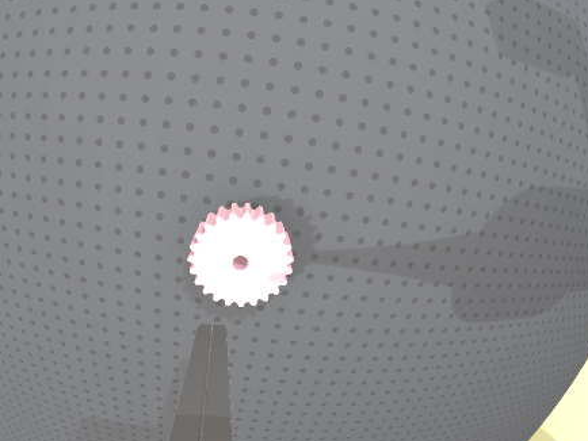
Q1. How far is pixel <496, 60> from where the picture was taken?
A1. 15.4 cm

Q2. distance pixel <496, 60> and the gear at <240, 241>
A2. 17.5 cm

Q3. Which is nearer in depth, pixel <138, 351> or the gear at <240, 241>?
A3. the gear at <240, 241>

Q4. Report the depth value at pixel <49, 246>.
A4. 15.6 cm

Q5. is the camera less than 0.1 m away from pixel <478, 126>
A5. no

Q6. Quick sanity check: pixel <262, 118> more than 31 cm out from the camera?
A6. no

